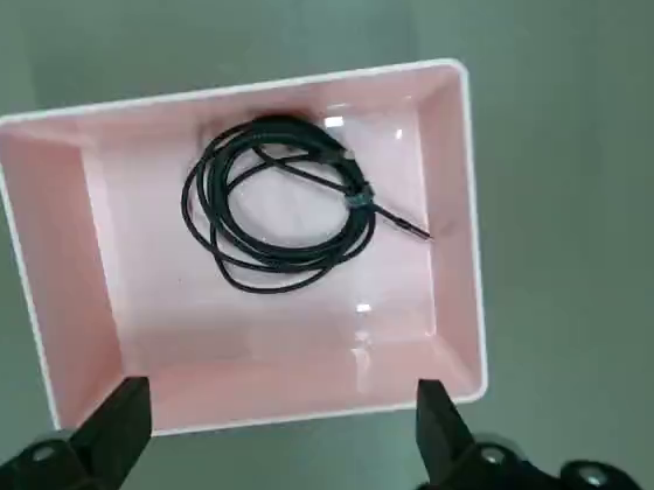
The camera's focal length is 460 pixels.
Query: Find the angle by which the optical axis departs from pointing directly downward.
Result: ~10°
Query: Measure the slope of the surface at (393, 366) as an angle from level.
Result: ~87°
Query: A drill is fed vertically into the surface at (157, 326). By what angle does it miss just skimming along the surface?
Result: ~89°
